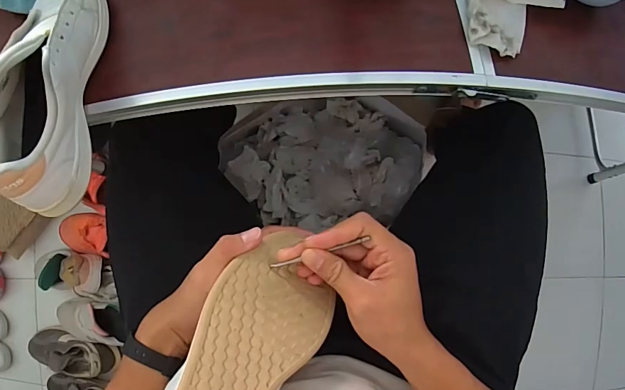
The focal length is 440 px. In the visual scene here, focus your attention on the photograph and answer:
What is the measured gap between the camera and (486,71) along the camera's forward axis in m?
0.37

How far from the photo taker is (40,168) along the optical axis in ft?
0.94

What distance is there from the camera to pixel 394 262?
33.1cm

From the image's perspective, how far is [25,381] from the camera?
0.90 meters

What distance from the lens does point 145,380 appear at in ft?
1.07

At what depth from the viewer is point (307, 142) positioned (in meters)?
0.80

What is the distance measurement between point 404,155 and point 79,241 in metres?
0.72

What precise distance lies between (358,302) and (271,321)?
0.07m

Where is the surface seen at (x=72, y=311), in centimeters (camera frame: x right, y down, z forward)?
(-52.8, 25.0, 83.6)

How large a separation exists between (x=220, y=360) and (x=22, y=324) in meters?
0.96

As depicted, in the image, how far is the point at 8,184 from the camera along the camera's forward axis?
271 mm

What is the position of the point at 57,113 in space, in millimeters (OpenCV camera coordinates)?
(-193, -71, 296)

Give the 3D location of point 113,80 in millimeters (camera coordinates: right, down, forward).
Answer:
(-181, -115, 374)

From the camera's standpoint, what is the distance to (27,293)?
938 mm

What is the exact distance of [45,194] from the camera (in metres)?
0.31
